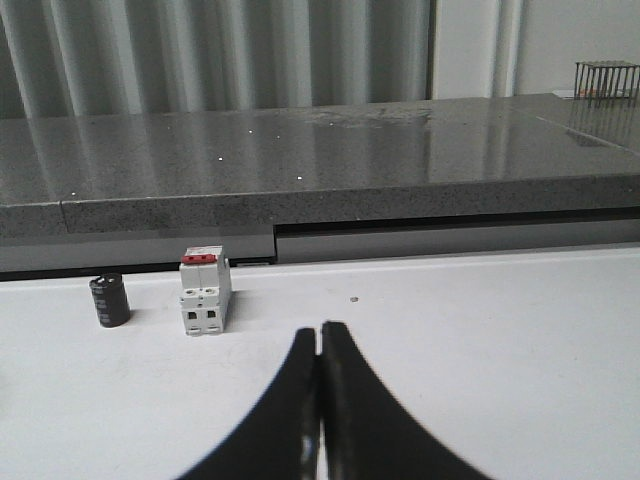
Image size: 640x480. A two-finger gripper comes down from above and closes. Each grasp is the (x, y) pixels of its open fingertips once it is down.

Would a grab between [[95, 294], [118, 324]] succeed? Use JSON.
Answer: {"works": true}

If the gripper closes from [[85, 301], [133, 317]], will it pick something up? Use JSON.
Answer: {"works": true}

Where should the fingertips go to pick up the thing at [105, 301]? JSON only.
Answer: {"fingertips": [[83, 314], [139, 299]]}

